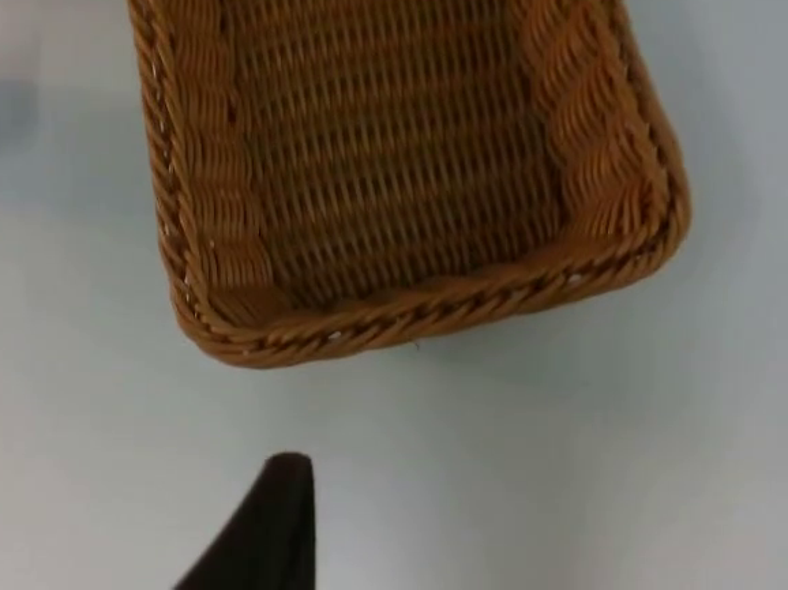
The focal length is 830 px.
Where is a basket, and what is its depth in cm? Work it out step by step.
Position in the image: (394, 314)
Edge pixels: (150, 158), (652, 86)
Apparent size = sqrt((652 - 150)**2 + (158 - 86)**2) = 507 px
Actual size ~ 19.0 cm
Depth = focal length * actual size / apparent size = 830 * 19.0 / 507 = 31.1 cm
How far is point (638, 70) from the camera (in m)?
0.32
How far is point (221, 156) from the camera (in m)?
0.34
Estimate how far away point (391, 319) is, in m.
0.29
